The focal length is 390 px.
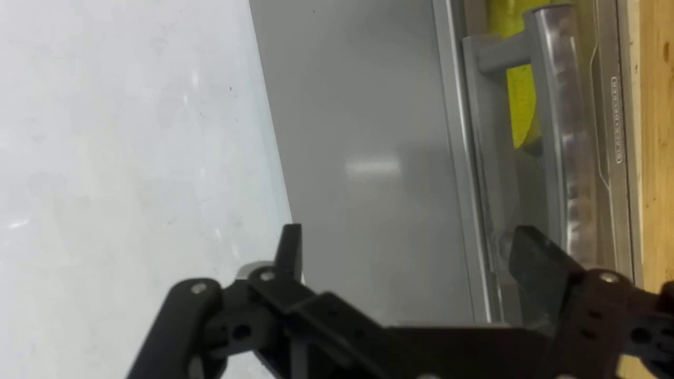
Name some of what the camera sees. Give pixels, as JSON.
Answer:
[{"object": "corn toy", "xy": [522, 99]}]

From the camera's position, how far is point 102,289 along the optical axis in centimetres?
35.8

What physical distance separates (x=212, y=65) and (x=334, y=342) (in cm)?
38.0

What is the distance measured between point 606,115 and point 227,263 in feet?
1.239

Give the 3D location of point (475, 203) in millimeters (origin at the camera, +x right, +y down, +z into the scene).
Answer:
(83, 7, 233)

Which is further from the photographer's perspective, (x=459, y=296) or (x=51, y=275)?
(x=51, y=275)

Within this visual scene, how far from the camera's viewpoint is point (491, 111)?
0.226 meters

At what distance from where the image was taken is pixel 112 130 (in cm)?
35.5

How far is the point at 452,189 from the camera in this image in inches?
9.33

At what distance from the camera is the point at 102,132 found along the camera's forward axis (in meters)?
0.351

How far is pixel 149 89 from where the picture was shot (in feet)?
1.215

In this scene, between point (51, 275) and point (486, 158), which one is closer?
point (486, 158)

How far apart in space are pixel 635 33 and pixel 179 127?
40.8 cm

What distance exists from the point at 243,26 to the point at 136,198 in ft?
0.693

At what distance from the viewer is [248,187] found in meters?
0.430

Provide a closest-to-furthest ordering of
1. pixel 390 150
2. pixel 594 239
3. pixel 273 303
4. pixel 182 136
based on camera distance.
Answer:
pixel 273 303, pixel 594 239, pixel 390 150, pixel 182 136

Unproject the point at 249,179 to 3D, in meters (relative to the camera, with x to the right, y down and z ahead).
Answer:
(-0.097, -0.014, 0.430)

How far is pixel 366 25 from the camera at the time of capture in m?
0.258
